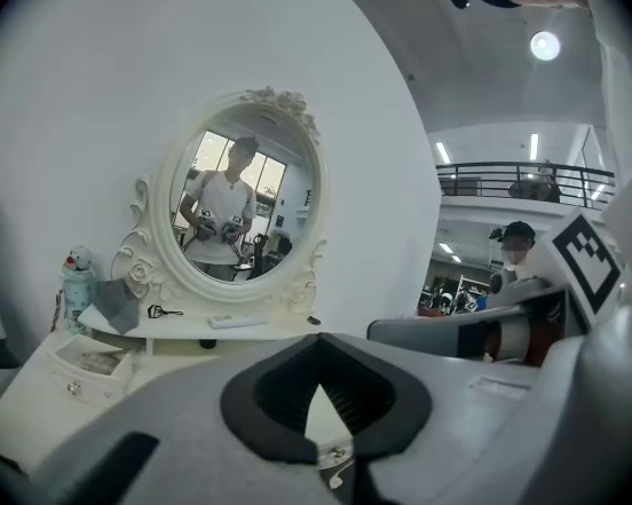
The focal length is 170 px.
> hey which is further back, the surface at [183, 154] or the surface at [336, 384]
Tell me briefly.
The more distant is the surface at [183, 154].
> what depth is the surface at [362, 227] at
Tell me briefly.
78.1 centimeters.
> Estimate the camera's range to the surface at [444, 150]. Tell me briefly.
366.5 centimeters from the camera.
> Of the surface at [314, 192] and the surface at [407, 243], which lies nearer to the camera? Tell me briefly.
It looks like the surface at [314, 192] is nearer.
